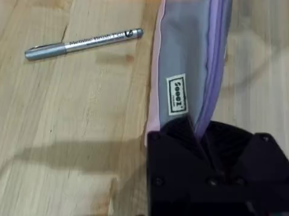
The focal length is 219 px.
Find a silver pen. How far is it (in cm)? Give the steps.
Position in the image: (83, 43)
Endpoints: (25, 55), (143, 34)
Size in the image = √((143 - 25)² + (55 - 34)²) = 120 px
Actual size ≈ 14.4 cm
Depth = focal length · actual size / size in the image = 219 · 14.4 / 120 = 26.3 cm
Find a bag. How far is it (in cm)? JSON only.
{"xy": [175, 94], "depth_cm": 20.1}
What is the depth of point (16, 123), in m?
0.24
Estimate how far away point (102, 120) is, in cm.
25.3
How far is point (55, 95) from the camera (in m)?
0.25
